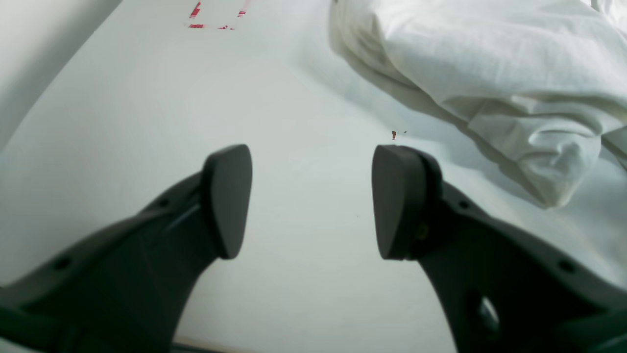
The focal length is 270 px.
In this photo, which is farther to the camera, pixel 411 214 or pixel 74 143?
pixel 74 143

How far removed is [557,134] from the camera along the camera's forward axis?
0.21m

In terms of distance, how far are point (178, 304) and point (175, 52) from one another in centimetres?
38.9

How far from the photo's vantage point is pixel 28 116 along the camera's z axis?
1.085 feet

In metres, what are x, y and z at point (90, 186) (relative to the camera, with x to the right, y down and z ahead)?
(-0.231, 0.007, 0.267)

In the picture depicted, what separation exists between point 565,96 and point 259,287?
28.0 centimetres

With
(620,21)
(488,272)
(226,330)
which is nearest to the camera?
(488,272)

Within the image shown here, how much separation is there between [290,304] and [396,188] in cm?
15.1

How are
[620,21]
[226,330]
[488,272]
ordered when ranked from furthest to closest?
[620,21] → [226,330] → [488,272]

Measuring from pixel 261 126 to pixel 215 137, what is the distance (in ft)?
0.16

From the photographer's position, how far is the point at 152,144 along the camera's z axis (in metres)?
0.28

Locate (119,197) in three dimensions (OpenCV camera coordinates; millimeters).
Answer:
(-192, 18, 255)

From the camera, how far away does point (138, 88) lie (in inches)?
13.15

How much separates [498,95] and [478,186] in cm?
7.5

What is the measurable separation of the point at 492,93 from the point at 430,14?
9.2cm

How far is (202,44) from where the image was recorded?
1.201 feet

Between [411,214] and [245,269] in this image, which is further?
[245,269]

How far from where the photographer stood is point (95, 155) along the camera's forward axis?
0.29 metres

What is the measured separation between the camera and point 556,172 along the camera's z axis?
0.20m

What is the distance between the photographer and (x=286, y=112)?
29.0 centimetres

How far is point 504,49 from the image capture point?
211 millimetres

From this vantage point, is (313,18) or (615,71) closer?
(615,71)

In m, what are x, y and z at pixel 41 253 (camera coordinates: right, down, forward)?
(-0.248, 0.066, 0.234)
